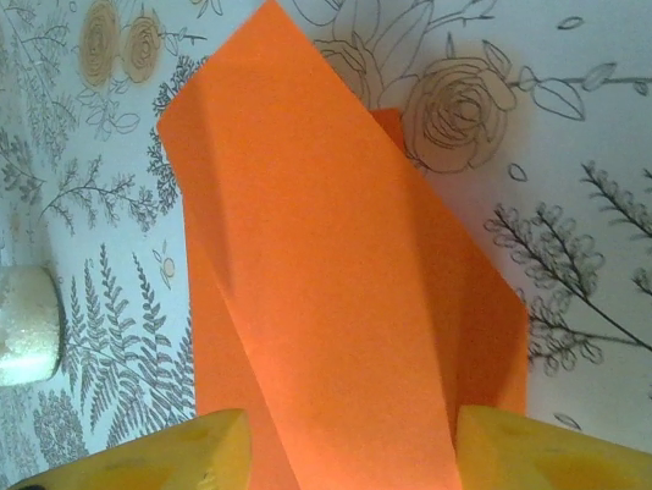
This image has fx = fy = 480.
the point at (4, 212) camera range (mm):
316
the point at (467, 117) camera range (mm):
105
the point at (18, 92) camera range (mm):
293
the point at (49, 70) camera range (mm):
263
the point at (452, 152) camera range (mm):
107
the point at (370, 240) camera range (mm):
95
